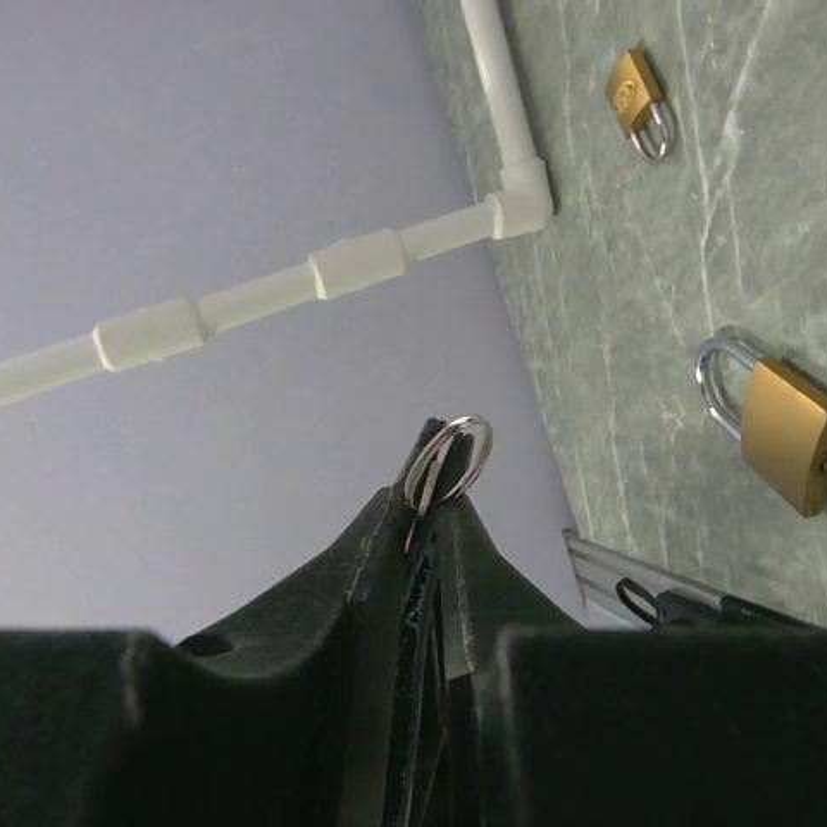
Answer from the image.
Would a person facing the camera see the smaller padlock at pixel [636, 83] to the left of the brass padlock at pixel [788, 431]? No
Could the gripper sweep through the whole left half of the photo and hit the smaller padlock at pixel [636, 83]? No
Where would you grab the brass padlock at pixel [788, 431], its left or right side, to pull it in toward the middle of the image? Left
